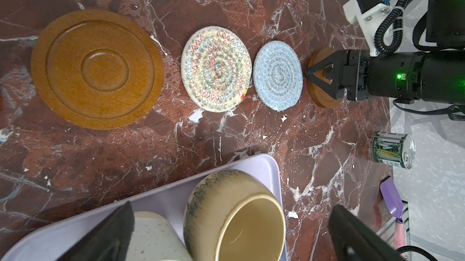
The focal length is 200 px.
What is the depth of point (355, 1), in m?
0.289
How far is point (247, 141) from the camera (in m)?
0.301
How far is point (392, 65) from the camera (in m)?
0.260
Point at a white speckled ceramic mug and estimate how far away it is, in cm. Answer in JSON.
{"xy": [158, 260], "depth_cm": 14.1}
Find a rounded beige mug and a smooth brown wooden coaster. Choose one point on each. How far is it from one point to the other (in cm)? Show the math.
Rounded beige mug: at (234, 256), depth ≈ 22.0 cm
Smooth brown wooden coaster: at (96, 59), depth ≈ 19.8 cm
Difference in the image plane ≈ 23.9 cm
Depth difference = 22.0 − 19.8 = 2.2 cm
Distance = √(difference in the image plane² + depth difference²) = √(23.9² + 2.2²) = 24.0 cm
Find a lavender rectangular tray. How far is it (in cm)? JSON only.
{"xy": [43, 245], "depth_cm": 17.8}
